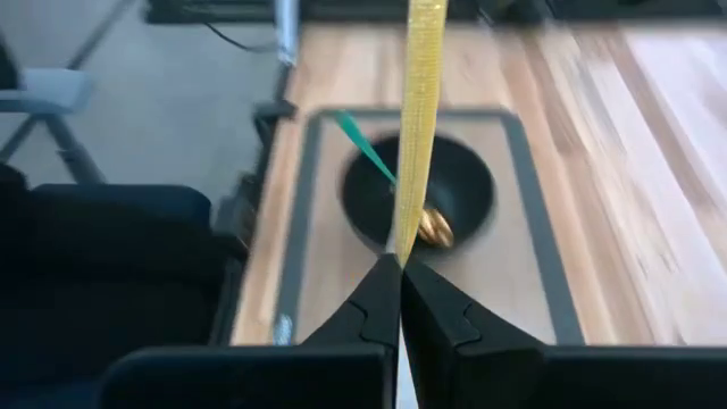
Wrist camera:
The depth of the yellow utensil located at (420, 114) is 9.5 cm.
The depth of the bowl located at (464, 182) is 38.5 cm.
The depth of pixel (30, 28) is 220.7 cm.
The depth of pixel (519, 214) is 41.7 cm.
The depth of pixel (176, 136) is 167.8 cm.
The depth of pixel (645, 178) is 43.9 cm.
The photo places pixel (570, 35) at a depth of 60.4 cm.
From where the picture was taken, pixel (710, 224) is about 40.3 cm away.
